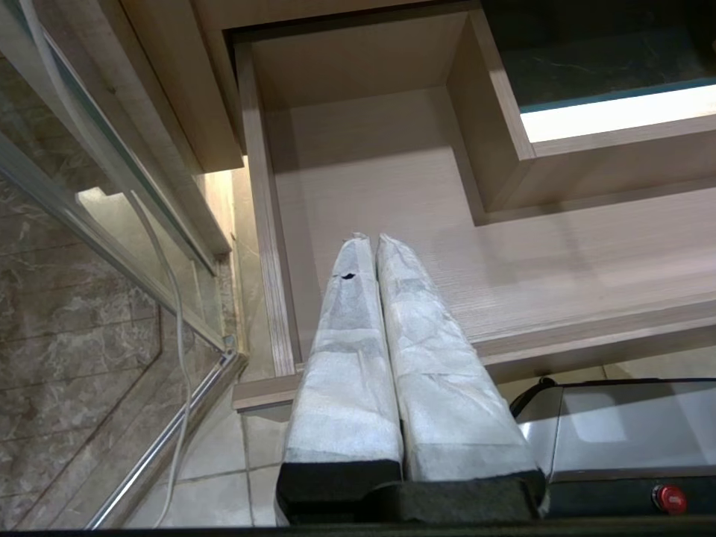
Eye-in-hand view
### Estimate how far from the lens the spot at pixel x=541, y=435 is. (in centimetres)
approx. 51.8 centimetres

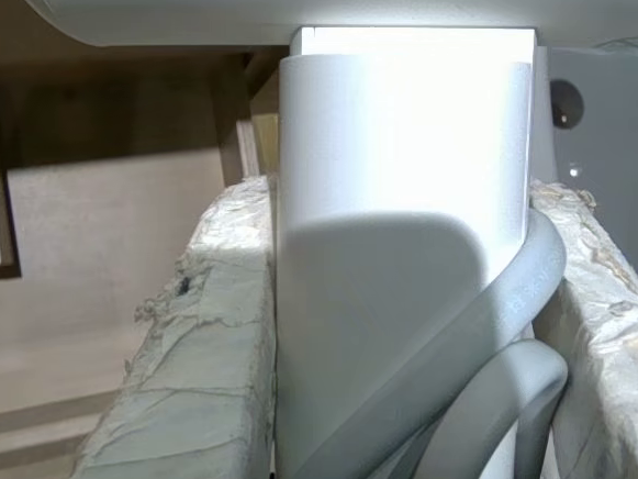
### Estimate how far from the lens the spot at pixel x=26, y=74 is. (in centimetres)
approx. 75.9 centimetres

